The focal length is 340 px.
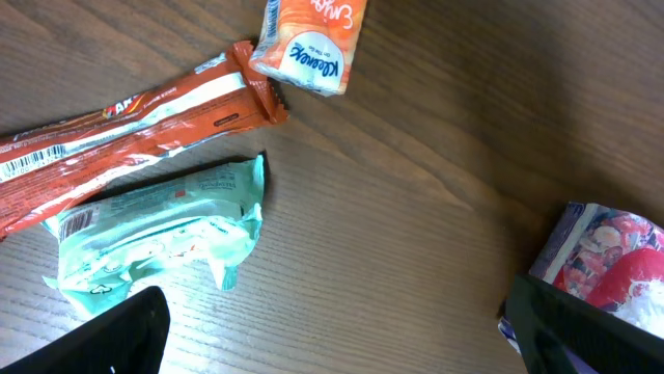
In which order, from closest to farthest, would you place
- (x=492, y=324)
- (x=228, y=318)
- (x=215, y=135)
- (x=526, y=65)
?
1. (x=215, y=135)
2. (x=228, y=318)
3. (x=526, y=65)
4. (x=492, y=324)

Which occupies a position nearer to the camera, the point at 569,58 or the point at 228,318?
the point at 228,318

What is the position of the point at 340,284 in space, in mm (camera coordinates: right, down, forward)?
(9, 71, 242)

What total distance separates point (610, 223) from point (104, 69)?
335 millimetres

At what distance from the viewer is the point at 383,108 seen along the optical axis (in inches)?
9.04

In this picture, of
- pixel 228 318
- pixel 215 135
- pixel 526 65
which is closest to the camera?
pixel 215 135

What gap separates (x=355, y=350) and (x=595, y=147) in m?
0.254

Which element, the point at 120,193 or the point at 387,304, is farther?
the point at 387,304

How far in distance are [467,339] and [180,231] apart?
0.241 metres

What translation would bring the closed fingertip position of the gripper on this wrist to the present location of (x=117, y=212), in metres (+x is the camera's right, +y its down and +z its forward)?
(-0.109, -0.021, 0.077)

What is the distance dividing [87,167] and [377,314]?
0.209 m

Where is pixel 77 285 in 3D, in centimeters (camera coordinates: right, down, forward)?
(-12.1, 4.8, 16.0)

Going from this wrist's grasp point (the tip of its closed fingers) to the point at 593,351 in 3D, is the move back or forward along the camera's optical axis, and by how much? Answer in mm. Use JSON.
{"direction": "back", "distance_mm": 30}

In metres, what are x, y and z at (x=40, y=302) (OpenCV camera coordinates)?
(-0.174, 0.071, 0.202)

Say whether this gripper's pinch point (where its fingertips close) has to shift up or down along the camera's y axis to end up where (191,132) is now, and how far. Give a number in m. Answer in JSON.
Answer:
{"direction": "up", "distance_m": 0.063}

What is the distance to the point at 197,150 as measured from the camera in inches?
8.16

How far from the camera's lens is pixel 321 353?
9.77 inches

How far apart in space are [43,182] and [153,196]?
5.4cm

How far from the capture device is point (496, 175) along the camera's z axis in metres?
0.257

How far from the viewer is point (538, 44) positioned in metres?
0.248

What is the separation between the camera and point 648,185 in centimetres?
29.3

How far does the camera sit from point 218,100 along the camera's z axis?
0.184 meters

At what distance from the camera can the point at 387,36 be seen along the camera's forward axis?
0.223 metres

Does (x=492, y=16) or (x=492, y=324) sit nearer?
(x=492, y=16)

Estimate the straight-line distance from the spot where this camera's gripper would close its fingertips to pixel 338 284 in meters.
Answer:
0.152

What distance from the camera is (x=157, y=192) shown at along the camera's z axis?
0.180 meters

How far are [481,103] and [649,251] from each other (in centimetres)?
15.0
